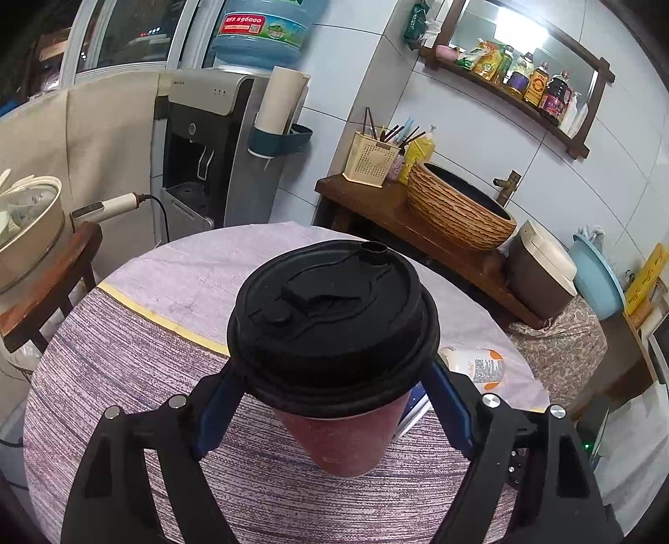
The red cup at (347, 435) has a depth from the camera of 10 cm.
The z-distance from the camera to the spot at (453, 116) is 77 cm.
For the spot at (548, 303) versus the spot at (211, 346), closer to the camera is the spot at (211, 346).
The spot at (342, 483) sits 18 cm from the camera.
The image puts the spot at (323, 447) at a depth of 11 cm.
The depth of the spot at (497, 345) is 39 cm.
